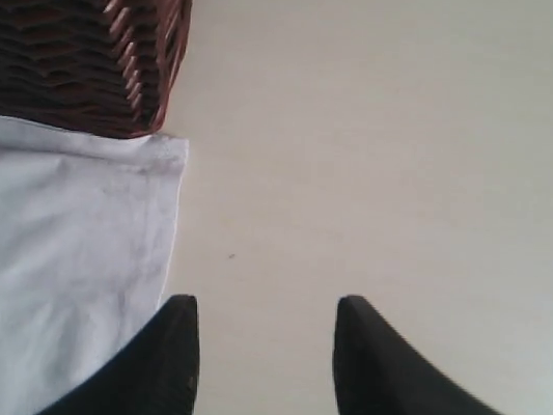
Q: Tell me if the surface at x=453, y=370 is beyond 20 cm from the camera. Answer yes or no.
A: yes
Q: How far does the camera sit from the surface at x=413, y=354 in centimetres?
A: around 9.2 cm
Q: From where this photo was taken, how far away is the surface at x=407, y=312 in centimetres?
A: around 33.7 cm
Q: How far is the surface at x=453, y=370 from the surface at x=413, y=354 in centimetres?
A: around 27.1 cm
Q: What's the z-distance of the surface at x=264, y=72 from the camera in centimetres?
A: around 35.1 cm
